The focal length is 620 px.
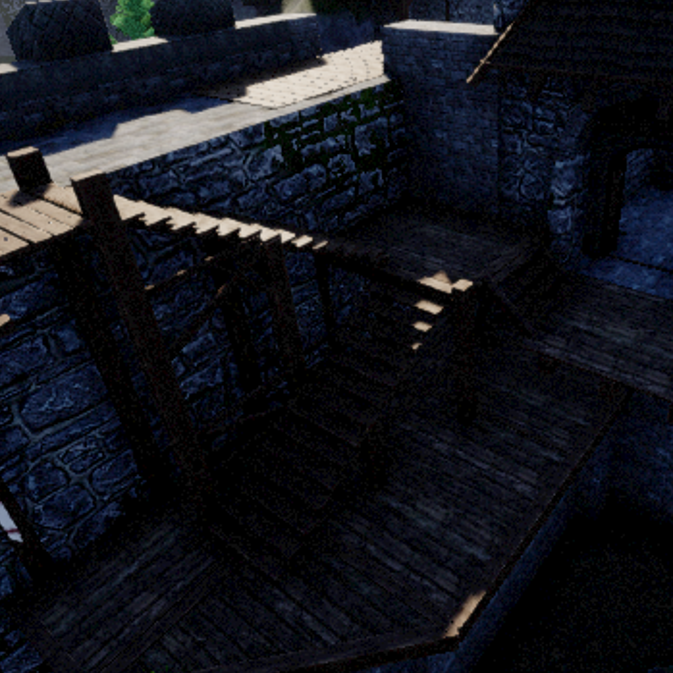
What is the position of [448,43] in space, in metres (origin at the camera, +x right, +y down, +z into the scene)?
(2.32, -6.03, 12.12)

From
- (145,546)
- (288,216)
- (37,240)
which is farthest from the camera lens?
(288,216)

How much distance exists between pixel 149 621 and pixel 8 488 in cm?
292

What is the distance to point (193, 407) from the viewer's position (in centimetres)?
1246

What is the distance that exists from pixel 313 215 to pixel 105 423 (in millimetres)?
5440

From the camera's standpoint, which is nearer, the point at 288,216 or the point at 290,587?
the point at 290,587

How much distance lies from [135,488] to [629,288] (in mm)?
10252

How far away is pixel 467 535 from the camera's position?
10565 millimetres

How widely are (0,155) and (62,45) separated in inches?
108

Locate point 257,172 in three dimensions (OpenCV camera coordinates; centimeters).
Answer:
(-137, -304, 1161)

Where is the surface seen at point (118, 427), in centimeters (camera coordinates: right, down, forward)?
(-359, 150, 1145)

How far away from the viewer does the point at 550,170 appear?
12.0 meters

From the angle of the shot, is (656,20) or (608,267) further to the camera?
(608,267)

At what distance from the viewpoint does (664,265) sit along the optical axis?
1240 cm

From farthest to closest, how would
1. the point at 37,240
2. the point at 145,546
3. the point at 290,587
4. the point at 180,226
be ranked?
the point at 145,546 > the point at 290,587 > the point at 180,226 > the point at 37,240

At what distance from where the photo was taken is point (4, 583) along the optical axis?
434 inches

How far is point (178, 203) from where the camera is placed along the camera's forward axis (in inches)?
423

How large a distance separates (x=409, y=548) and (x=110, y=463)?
5338mm

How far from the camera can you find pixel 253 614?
10.2 m

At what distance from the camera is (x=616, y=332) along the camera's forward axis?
10.8 meters

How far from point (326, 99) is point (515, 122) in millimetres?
3861

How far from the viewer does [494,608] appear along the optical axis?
12531 mm

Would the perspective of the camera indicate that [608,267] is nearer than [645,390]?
No
